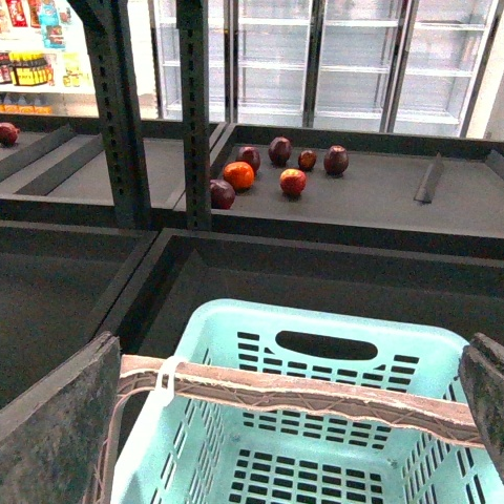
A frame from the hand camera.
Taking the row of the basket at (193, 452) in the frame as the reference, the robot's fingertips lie above it.
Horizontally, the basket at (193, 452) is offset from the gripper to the left.
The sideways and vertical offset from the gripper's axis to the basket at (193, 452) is 2.5 in left and 11.6 in down.
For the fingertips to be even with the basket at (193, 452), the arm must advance 7.0 in.
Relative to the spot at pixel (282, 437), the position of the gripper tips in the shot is higher.
